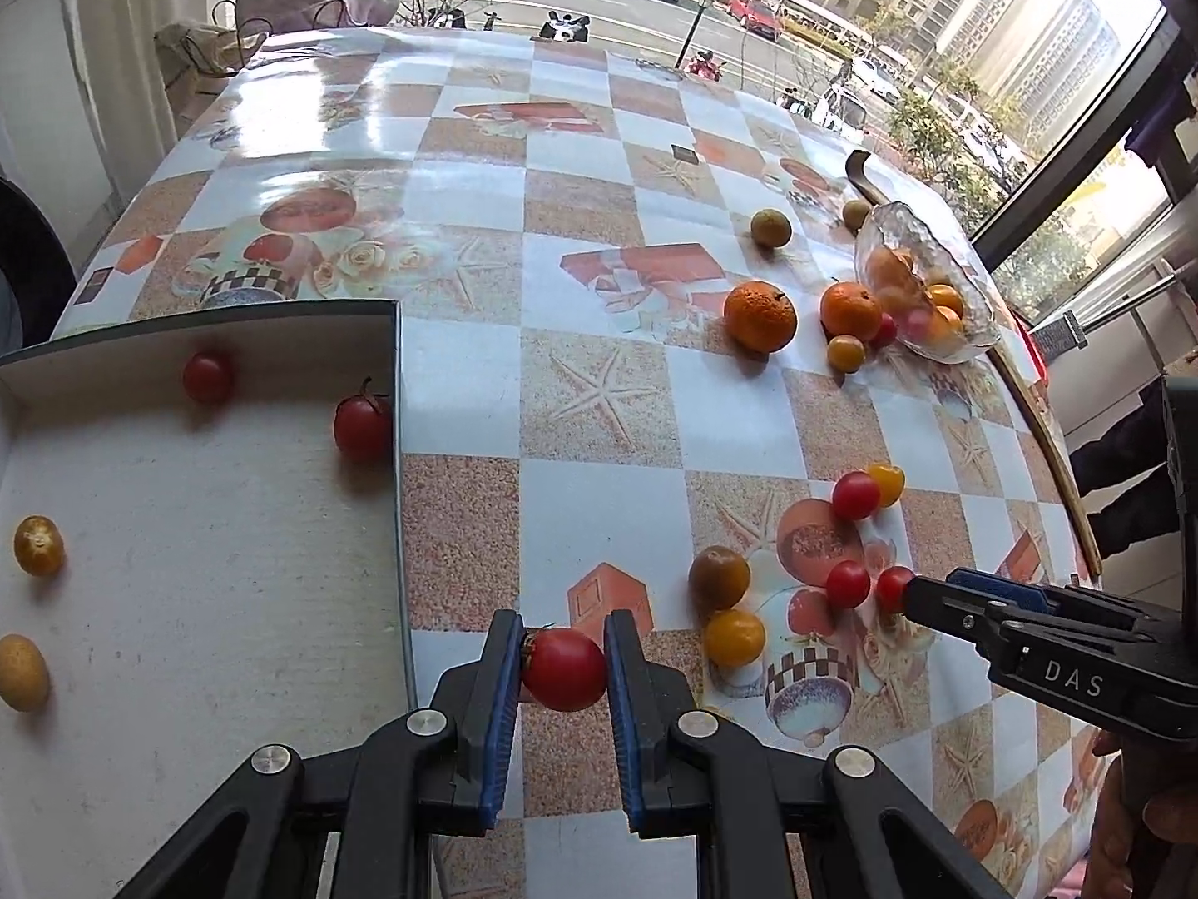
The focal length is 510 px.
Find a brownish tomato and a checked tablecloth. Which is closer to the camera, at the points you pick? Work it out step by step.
Brownish tomato: pixel (720, 576), depth ≈ 17.2 cm
Checked tablecloth: pixel (468, 366), depth ≈ 20.1 cm
Compare the depths: 17.2 < 20.1
Closer to the camera: brownish tomato
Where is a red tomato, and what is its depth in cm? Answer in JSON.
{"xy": [564, 670], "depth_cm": 10.5}
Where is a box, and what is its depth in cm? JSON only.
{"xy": [398, 391], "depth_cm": 15.0}
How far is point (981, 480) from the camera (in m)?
0.258
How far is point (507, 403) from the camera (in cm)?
19.8
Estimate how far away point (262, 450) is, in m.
0.164
